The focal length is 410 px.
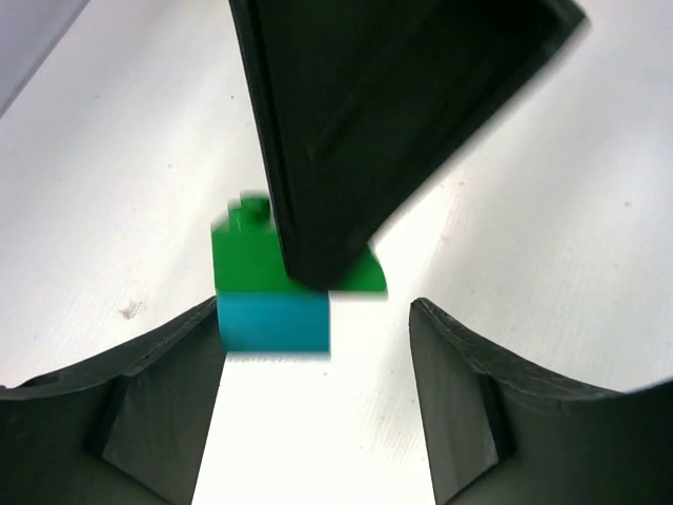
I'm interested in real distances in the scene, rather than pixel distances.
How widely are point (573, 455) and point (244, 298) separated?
0.081 metres

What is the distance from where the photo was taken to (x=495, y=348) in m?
0.097

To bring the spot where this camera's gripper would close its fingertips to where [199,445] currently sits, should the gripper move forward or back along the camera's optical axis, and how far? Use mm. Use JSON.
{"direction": "back", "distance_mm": 32}

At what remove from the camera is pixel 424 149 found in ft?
0.280

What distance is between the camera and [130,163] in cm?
39.7

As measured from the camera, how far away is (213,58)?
0.425 metres

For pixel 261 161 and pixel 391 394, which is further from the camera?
pixel 261 161

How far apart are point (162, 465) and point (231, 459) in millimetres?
239

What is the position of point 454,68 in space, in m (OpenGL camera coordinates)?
(0.023, 0.036, -0.077)

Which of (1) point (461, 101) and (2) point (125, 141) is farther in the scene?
(2) point (125, 141)

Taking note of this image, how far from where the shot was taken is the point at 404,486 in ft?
0.937

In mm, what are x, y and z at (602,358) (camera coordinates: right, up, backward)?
(196, -72, -296)

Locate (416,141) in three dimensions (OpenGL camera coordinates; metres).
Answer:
(0.017, 0.024, -0.084)

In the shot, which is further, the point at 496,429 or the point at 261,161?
the point at 261,161

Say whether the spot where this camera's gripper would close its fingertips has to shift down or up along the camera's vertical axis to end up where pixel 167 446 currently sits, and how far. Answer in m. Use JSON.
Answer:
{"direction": "down", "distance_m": 0.027}

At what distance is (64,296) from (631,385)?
1.508ft

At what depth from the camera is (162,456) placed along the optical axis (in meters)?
0.092

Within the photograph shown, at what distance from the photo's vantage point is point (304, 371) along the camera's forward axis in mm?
318

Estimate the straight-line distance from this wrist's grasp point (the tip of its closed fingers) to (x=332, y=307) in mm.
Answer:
183

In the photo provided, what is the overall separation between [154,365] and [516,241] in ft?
1.010

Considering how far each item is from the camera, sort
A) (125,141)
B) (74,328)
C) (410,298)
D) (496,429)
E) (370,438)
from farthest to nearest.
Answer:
(125,141), (74,328), (410,298), (370,438), (496,429)

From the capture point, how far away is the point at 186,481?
10.7 cm

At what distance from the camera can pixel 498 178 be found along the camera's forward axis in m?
0.347

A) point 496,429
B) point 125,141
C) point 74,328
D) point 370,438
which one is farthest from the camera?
point 125,141

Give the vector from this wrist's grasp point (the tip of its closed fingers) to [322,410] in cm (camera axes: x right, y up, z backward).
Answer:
(-0.2, -9.7, -15.8)

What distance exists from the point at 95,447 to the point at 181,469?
4.4cm
